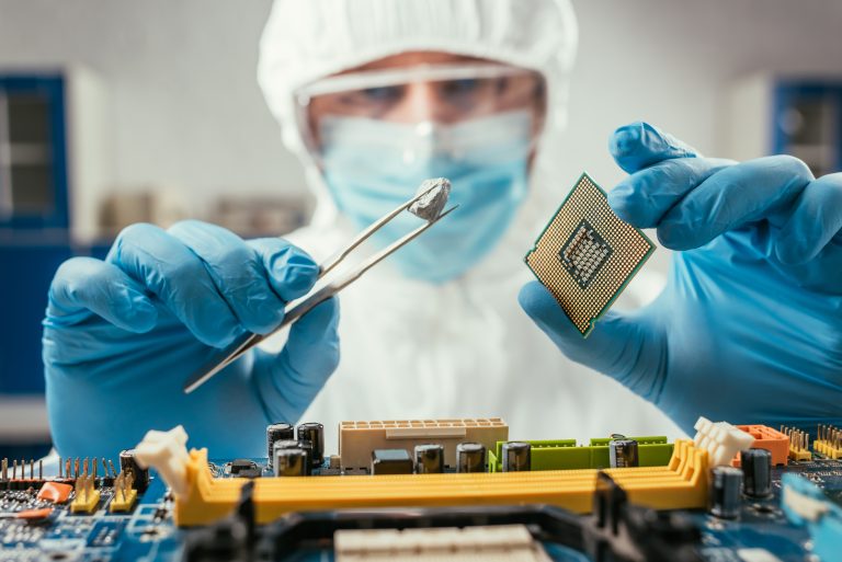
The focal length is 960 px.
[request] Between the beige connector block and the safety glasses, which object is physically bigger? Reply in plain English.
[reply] In the comparison of the safety glasses and the beige connector block, the larger is the safety glasses.
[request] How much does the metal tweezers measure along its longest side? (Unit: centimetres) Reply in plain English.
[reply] The actual length of the metal tweezers is close to 12.2 cm.
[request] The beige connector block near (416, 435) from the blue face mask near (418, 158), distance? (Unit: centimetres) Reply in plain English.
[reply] Taking depth into account, the beige connector block near (416, 435) and the blue face mask near (418, 158) are 22.5 cm apart.
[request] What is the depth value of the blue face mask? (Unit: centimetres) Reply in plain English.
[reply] From the viewpoint of this photo, the blue face mask is 50.7 cm away.
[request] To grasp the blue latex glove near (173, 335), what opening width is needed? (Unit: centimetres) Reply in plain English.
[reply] The true width of the blue latex glove near (173, 335) is 9.3 cm.
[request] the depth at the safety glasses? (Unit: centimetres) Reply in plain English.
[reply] The safety glasses sits 51.3 cm from the camera.
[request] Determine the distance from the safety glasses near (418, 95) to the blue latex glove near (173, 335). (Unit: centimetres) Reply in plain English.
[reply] Taking depth into account, the safety glasses near (418, 95) and the blue latex glove near (173, 335) are 19.8 cm apart.
